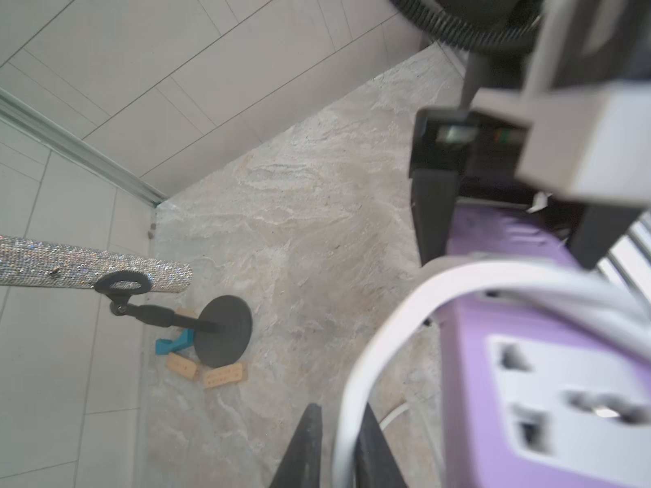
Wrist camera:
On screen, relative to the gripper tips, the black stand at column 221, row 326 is higher.
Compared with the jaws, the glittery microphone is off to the left.
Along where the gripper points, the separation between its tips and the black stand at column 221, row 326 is 29.8 centimetres.
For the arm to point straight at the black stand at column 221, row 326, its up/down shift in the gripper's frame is 21.9 centimetres down.
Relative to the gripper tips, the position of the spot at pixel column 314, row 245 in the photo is higher.
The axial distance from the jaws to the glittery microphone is 15.3 centimetres.
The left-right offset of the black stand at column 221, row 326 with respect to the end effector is 19.8 centimetres to the left.
